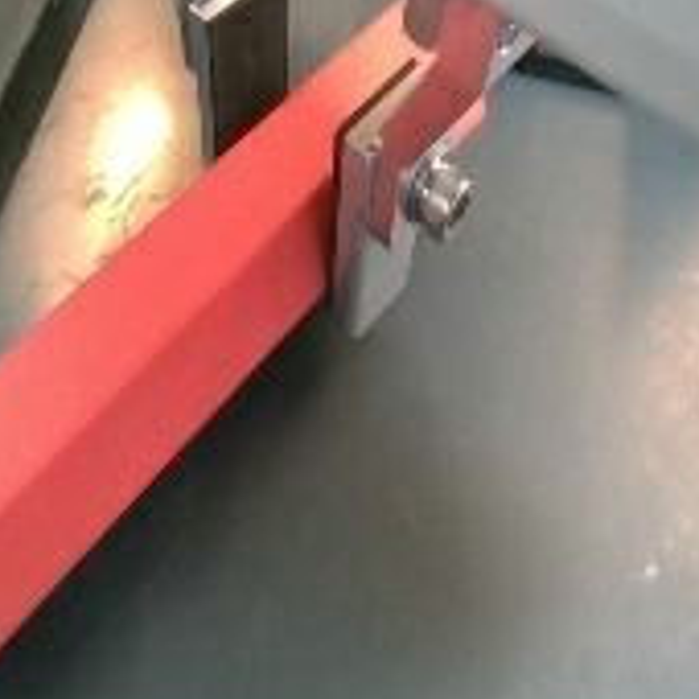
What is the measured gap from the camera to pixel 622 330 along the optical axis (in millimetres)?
173

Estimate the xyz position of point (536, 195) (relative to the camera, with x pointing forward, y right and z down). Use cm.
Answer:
(19.0, 5.3, -3.3)

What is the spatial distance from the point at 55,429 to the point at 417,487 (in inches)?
3.08

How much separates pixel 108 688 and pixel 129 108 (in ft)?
0.408

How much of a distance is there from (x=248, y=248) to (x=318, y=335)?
1.37 inches

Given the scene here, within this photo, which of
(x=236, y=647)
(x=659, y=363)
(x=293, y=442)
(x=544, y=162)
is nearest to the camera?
(x=236, y=647)

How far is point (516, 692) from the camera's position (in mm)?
131

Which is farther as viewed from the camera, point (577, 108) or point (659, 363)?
point (577, 108)

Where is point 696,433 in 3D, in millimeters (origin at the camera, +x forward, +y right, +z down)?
(163, 82, 15)

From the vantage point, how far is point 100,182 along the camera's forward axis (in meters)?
0.172

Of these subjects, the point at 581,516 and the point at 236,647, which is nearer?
the point at 236,647

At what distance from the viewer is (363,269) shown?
14.4 centimetres

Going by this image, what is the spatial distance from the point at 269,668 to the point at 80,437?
0.050m

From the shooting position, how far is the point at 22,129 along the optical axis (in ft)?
0.577

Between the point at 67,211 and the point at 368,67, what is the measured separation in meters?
0.084

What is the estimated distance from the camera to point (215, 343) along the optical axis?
13.3cm

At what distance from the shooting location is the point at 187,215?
132 millimetres

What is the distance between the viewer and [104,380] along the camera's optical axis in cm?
11.5

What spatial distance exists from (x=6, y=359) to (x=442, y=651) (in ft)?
0.314

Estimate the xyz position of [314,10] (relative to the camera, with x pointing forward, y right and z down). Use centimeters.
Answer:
(21.5, -1.2, -8.5)

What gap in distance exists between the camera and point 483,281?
0.174 m

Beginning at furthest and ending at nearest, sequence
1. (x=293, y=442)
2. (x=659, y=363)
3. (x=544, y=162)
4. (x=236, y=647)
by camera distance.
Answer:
(x=544, y=162) → (x=659, y=363) → (x=293, y=442) → (x=236, y=647)

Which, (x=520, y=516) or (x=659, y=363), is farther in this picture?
(x=659, y=363)
